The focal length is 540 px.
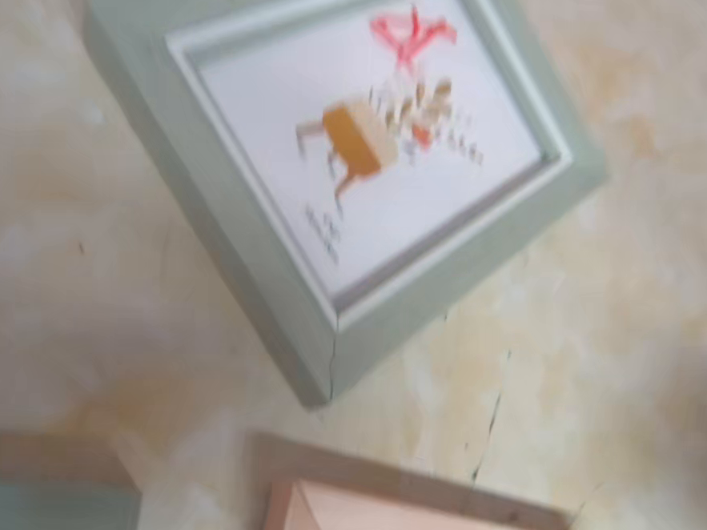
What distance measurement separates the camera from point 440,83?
277mm

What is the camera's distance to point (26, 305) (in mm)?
169

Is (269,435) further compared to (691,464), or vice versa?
(691,464)

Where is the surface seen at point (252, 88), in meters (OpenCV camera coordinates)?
(-0.041, -0.065, 0.229)

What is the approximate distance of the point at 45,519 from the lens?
141 millimetres

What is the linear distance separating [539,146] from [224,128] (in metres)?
0.170

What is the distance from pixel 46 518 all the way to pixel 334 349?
0.104 meters

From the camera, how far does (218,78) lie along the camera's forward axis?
0.733 ft

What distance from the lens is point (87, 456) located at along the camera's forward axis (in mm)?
162

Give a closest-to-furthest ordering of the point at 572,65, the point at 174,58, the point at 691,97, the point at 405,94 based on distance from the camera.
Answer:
the point at 174,58 < the point at 405,94 < the point at 572,65 < the point at 691,97

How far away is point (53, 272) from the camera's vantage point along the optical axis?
17.5 cm

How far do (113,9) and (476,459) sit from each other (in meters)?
0.216

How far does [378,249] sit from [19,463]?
14.7cm

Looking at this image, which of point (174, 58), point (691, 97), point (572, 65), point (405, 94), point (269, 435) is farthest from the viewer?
point (691, 97)

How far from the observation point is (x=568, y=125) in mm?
305

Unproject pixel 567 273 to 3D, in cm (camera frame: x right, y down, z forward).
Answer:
(11.0, 0.6, 28.0)

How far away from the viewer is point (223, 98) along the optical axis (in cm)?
22.1

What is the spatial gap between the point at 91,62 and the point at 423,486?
7.63 inches

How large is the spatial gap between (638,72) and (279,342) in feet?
1.004

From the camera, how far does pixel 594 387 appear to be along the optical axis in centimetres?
26.4

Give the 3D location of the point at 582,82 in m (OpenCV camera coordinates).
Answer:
(0.136, -0.098, 0.335)

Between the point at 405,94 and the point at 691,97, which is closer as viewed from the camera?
the point at 405,94
